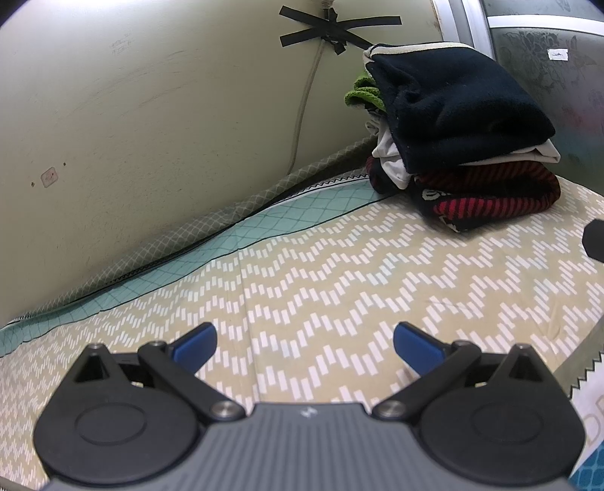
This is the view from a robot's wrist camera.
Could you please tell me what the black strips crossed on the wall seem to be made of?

Black adhesive tape

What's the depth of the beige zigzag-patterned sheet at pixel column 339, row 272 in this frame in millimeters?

238 millimetres

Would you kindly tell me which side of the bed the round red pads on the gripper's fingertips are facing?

The fingertip pads are blue, not red

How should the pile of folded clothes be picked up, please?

Support it from underneath, keeping it level

